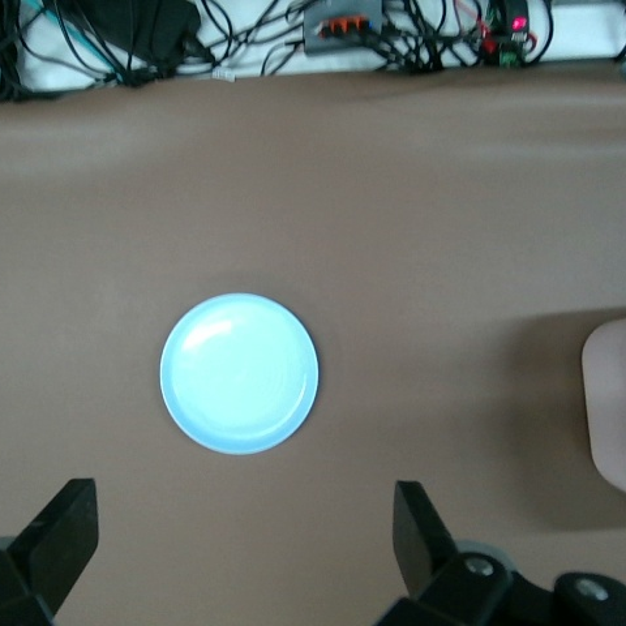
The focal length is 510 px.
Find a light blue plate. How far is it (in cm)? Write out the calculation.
Pixel: (239, 368)
Edges: (239, 294), (239, 453)
Apparent span = 453 - 294 = 159 px
Actual span ≈ 18.6 cm
Depth = focal length · actual span / apparent span = 510 · 18.6 / 159 = 59.7 cm
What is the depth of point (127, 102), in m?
0.63
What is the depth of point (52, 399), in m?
0.61
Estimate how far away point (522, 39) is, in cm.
61.3
